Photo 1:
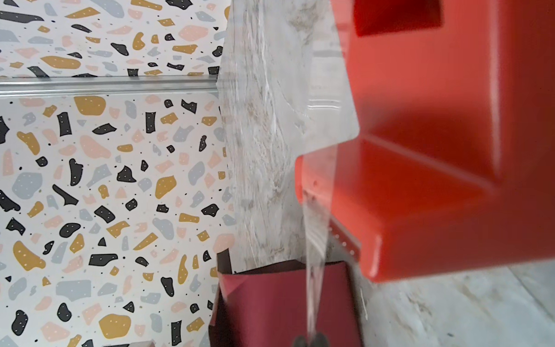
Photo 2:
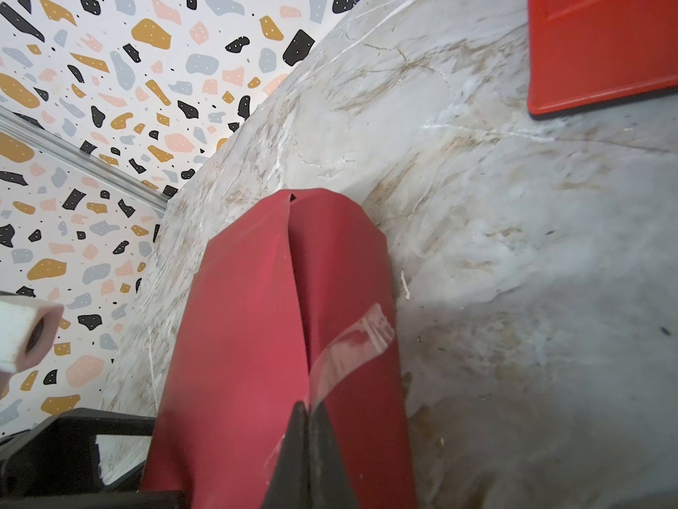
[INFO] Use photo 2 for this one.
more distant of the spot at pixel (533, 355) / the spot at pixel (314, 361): The spot at pixel (533, 355).
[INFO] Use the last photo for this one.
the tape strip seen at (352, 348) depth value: 0.121 m.
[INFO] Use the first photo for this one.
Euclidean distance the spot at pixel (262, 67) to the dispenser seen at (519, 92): 0.348 m.
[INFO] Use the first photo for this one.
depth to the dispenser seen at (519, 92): 0.045 m.
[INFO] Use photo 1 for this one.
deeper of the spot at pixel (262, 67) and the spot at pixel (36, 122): The spot at pixel (36, 122).
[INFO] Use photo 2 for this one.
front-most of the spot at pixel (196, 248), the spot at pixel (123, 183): The spot at pixel (196, 248).
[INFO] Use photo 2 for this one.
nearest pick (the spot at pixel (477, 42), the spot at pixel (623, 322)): The spot at pixel (623, 322).
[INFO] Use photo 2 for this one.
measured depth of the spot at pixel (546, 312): 0.134 m.
